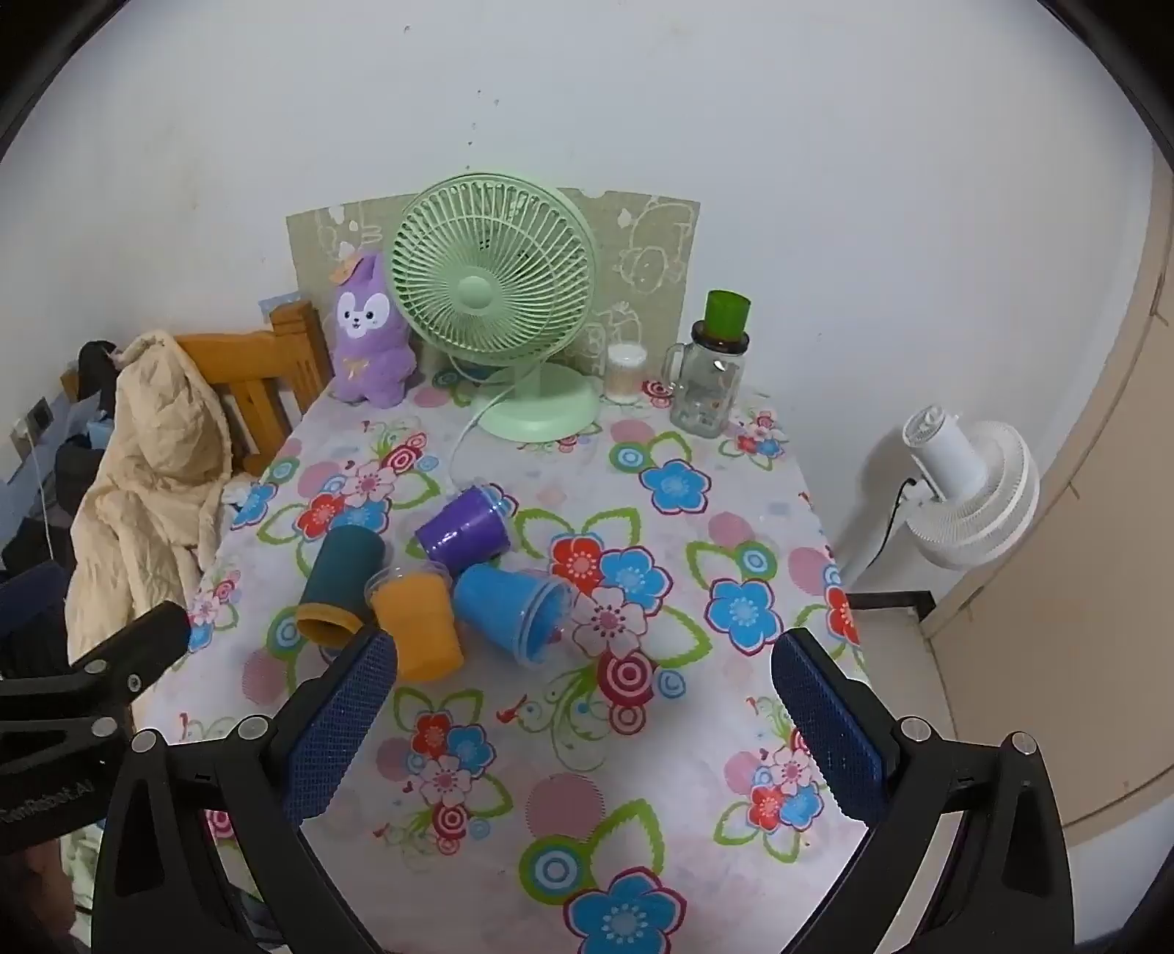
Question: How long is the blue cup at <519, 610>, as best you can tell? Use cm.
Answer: 9.8 centimetres

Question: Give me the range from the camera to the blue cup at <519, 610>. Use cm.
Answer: 32.6 centimetres

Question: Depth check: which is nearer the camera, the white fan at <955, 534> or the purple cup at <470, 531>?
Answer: The purple cup

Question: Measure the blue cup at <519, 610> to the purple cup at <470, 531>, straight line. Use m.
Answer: 0.097 metres

